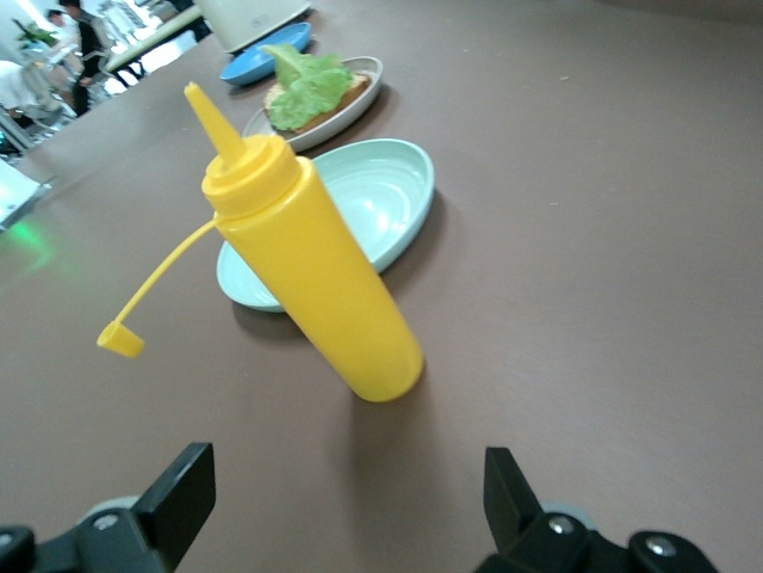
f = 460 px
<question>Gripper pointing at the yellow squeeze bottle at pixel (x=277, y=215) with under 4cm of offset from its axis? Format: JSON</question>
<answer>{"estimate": false}</answer>
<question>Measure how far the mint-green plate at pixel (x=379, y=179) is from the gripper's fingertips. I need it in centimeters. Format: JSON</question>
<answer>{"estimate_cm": 29.4}</answer>
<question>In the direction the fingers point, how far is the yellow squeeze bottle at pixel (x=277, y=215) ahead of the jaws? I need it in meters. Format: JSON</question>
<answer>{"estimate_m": 0.020}</answer>
